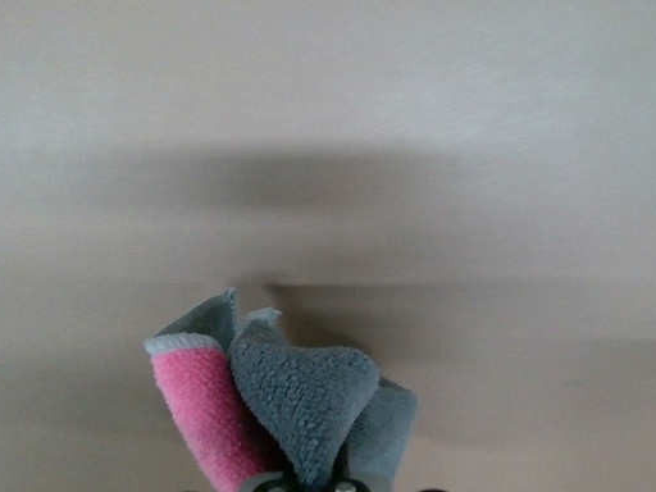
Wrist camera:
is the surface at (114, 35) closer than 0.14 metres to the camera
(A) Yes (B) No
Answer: (B) No
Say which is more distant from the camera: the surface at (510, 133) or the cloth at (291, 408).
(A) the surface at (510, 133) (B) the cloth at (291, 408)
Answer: (A) the surface at (510, 133)
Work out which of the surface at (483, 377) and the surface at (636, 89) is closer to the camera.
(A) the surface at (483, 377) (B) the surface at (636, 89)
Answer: (B) the surface at (636, 89)
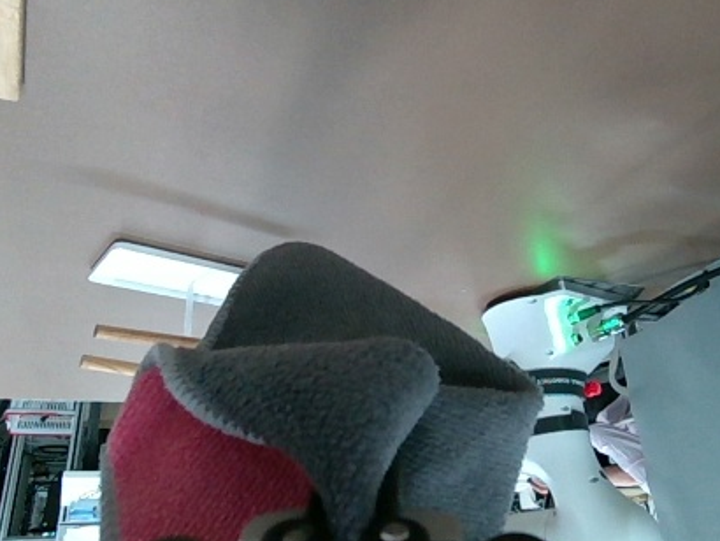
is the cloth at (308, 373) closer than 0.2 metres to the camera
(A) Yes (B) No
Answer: (A) Yes
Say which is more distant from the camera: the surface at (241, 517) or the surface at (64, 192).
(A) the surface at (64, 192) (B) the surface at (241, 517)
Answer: (A) the surface at (64, 192)
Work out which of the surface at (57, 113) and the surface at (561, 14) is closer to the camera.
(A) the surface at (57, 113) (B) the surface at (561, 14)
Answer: (B) the surface at (561, 14)
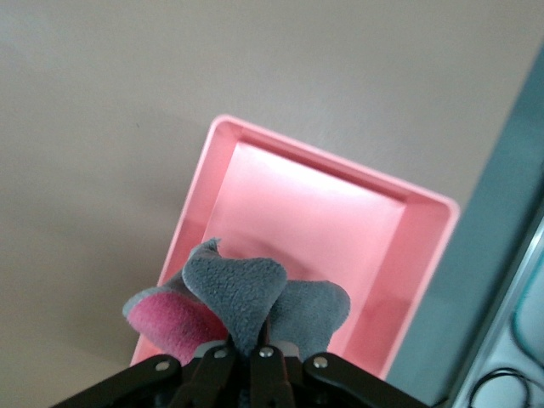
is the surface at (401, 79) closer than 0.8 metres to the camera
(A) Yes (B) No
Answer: (A) Yes
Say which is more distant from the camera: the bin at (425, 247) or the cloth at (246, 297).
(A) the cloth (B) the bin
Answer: (B) the bin
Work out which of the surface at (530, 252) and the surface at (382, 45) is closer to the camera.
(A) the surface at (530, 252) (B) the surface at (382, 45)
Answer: (B) the surface at (382, 45)
